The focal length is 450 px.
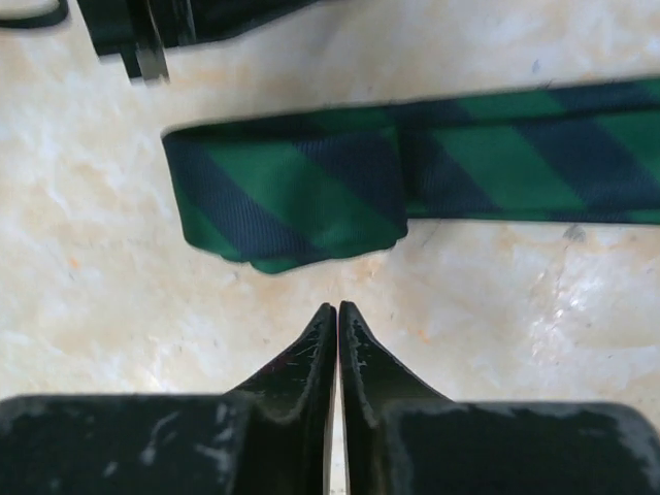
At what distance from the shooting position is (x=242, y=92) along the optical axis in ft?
0.663

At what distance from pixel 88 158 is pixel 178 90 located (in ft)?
0.213

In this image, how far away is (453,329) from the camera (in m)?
0.191

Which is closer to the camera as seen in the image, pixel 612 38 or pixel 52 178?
pixel 612 38

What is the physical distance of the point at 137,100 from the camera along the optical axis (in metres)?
0.220

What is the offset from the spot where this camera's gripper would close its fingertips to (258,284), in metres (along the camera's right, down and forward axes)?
(-0.037, -0.004, 0.067)

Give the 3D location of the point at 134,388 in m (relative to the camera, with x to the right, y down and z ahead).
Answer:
(-0.109, 0.079, 0.253)

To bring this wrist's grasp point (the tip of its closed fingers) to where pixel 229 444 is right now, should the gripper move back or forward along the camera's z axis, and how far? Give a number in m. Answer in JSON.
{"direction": "back", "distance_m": 0.114}

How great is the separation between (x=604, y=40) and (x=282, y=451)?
17.9 cm

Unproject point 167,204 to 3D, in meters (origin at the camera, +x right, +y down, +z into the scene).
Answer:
(-0.080, -0.021, 0.225)

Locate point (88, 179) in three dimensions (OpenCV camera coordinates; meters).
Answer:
(-0.126, -0.035, 0.237)

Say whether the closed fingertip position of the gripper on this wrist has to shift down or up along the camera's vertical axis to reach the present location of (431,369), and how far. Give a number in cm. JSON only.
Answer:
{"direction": "down", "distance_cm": 3.3}

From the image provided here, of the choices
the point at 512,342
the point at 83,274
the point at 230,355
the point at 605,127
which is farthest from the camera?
the point at 83,274

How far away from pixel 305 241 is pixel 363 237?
2.1 cm

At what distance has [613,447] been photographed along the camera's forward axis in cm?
3.0

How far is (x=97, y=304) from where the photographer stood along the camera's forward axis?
25.0cm

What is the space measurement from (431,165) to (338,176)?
1.66 inches

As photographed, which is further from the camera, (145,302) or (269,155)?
(145,302)

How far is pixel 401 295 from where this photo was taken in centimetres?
19.6

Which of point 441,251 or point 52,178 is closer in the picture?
point 441,251

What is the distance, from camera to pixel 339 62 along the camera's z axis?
187mm

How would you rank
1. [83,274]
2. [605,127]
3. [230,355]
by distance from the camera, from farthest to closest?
1. [83,274]
2. [230,355]
3. [605,127]

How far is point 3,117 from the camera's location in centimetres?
24.7

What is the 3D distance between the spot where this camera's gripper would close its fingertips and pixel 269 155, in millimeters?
57

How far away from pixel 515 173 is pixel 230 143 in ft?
0.339

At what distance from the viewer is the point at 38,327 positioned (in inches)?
10.51

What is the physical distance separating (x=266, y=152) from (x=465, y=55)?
88 mm
